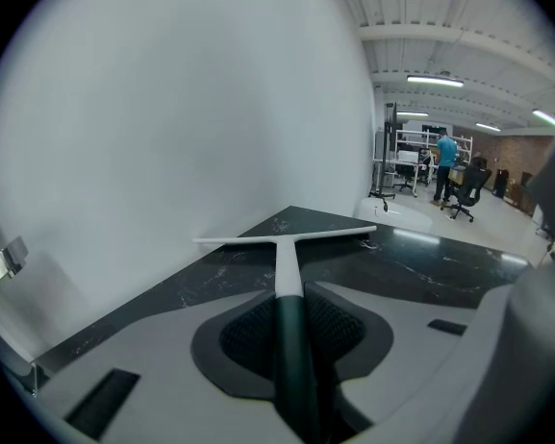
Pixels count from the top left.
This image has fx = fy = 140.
### Next, the distance between the spot at (x=391, y=118) and the spot at (x=243, y=83). (Unit: metres) A rough figure will do.
3.00 metres.

### which of the spot at (x=243, y=83) and the spot at (x=164, y=159) does the camera see from farther away
The spot at (x=243, y=83).

### Tell me how far into the scene the spot at (x=274, y=198) sits, measured from the camera. (Unit: metres) A rough figure will do.
0.30 metres.

### Distance of the spot at (x=391, y=118) from camera < 4 metres?
Yes.

### Camera-to-spot at (x=245, y=114) range? (Unit: metres) A rough figure will do.
0.19 metres.

### From this vantage point, how far off is the spot at (x=179, y=95)? (Unit: metres) A rough figure will do.
0.11 metres.

### What is the true 3D distance from the spot at (x=164, y=159) to the spot at (x=189, y=174)? (Unit: metres) A rough figure will do.
0.03 metres.

### In this photo, does the spot at (x=189, y=174) lie less than 0.36 metres from the point the shot was taken from?
Yes.

